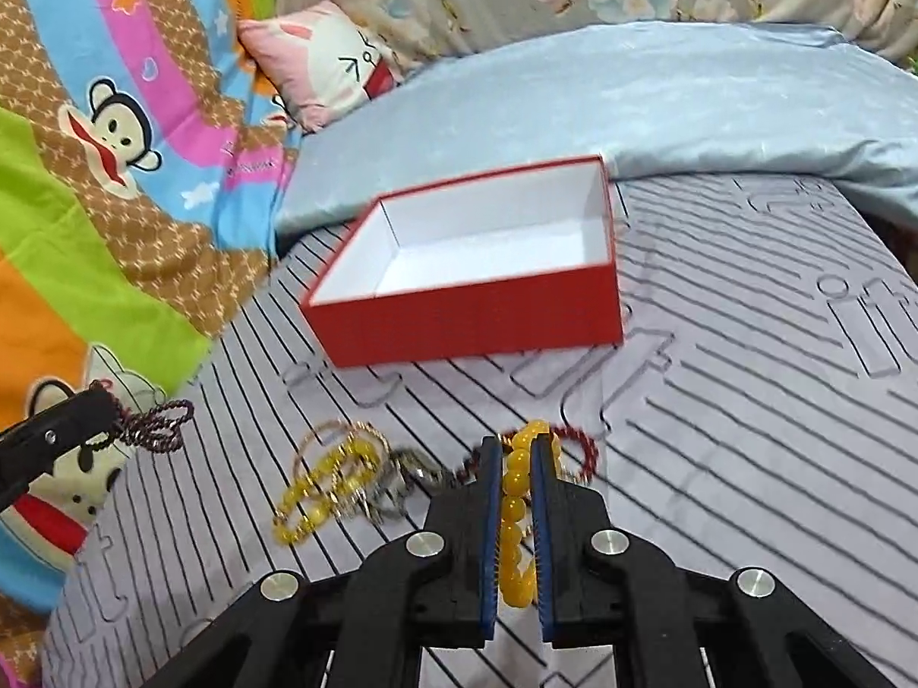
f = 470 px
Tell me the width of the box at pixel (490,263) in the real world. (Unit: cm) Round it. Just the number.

25

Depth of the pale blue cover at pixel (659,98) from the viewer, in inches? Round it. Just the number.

24

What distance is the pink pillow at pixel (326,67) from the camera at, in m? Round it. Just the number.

0.90

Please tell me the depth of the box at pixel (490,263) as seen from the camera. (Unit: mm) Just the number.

427

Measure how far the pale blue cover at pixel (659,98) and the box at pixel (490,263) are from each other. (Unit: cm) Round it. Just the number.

41

